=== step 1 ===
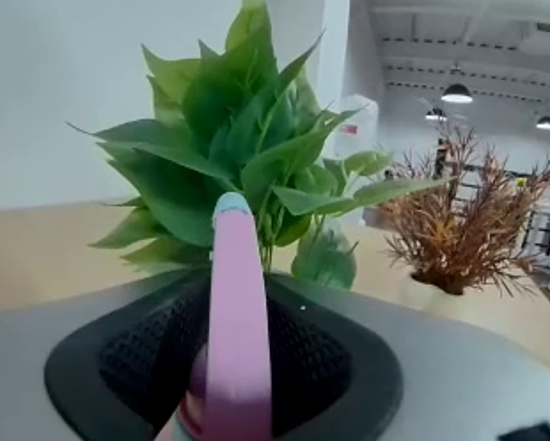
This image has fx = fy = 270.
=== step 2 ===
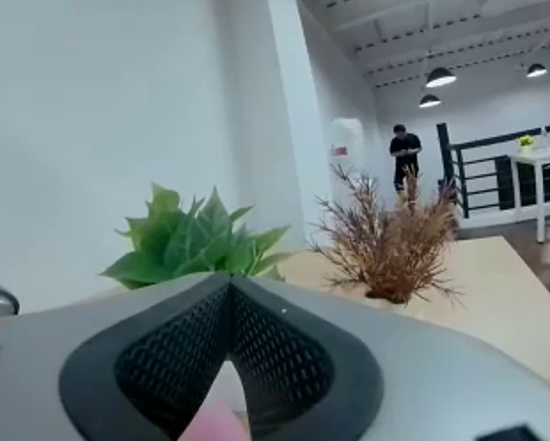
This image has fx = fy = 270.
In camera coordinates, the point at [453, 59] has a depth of 134.0 inches.
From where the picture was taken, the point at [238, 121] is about 47.6 inches away.
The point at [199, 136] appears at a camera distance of 39.1 inches.
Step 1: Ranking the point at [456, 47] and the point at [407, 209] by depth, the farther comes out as the point at [456, 47].
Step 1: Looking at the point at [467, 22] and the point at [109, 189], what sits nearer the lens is the point at [109, 189].
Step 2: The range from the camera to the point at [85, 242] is 25.7 inches.
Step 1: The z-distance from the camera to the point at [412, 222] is 11.9 inches.
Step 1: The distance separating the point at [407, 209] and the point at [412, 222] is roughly 0.7 inches.
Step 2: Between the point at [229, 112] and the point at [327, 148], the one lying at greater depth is the point at [327, 148].
